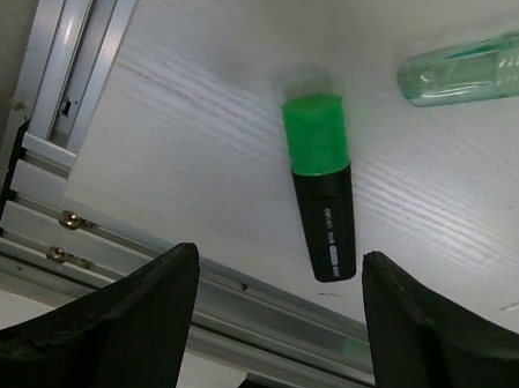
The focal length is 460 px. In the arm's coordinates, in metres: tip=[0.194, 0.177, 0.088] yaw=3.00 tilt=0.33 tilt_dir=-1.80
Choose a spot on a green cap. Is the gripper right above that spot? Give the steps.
Green cap: at (314, 122)
Spot straight below the gripper: (279, 152)
Gap right in the image ≈ 0.015 m
Gap up in the image ≈ 0.021 m
Image right, in the arm's axes = (cos(yaw), sin(yaw)) = (cos(3.00), sin(3.00)) = (-0.990, 0.141)
Image up, in the arm's axes = (-sin(yaw), cos(yaw)) = (-0.141, -0.990)
Move = gap right * image right + gap up * image up = 0.015 * (-0.990, 0.141) + 0.021 * (-0.141, -0.990) = (-0.018, -0.019) m
Goal = tip + move = (0.194, 0.177) + (-0.018, -0.019) = (0.176, 0.158) m
Distance to move = sqrt((-0.018)^2 + (-0.019)^2) = 0.026 m
Lined up (within 0.02 m)? 0.026 >= 0.02, so no
